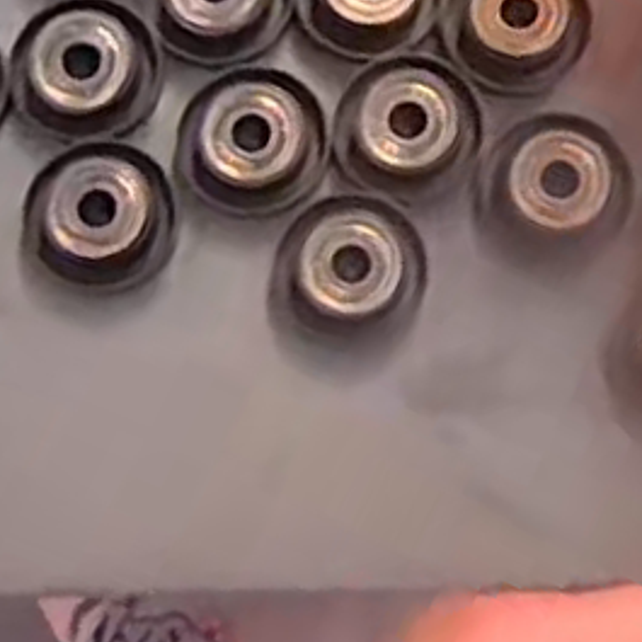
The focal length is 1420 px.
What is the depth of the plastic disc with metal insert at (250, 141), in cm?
30.7
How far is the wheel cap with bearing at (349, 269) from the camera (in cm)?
30.3
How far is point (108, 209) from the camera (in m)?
0.301
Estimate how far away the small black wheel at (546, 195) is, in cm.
30.7
